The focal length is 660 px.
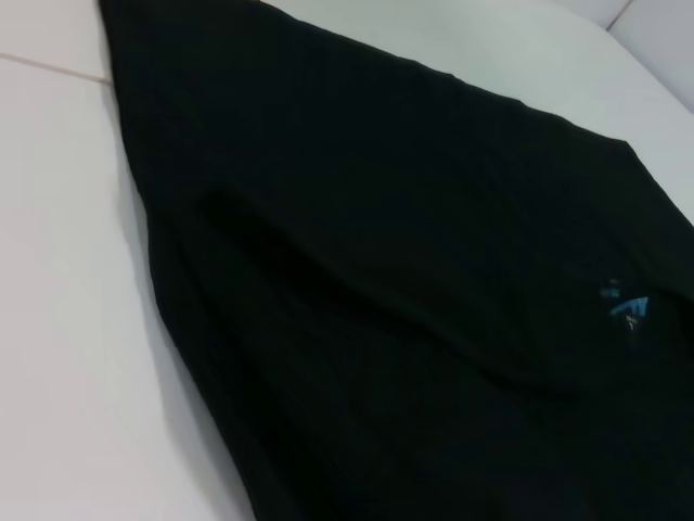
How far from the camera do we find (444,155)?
0.426 metres

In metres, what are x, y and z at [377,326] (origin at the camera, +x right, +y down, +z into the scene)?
(0.016, 0.025, 0.272)

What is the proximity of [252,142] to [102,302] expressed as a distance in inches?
5.25

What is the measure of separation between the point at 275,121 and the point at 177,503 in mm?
222

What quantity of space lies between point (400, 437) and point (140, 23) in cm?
25.7

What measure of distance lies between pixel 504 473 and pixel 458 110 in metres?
0.309

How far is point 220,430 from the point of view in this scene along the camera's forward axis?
8.28 inches

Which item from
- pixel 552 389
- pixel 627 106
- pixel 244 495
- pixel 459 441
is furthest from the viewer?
pixel 627 106

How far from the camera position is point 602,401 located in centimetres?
32.7

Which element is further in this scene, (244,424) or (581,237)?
(581,237)

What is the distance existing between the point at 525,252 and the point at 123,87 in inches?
9.41

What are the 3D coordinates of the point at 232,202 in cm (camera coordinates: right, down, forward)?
(-4.5, -2.6, 27.7)

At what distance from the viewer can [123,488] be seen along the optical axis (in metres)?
0.183

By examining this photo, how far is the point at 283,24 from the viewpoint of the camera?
0.438 metres

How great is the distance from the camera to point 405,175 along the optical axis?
0.381 meters

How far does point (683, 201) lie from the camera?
65.4 cm

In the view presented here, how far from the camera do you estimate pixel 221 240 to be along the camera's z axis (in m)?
0.261

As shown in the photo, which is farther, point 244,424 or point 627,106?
point 627,106

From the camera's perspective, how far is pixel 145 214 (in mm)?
263

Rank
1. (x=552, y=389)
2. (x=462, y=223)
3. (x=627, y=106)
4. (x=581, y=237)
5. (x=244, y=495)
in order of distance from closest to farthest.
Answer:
(x=244, y=495) < (x=552, y=389) < (x=462, y=223) < (x=581, y=237) < (x=627, y=106)

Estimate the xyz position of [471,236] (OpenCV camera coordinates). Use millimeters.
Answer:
(74, -16, 372)

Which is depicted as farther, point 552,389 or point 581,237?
point 581,237

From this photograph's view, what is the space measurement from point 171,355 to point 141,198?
0.075m
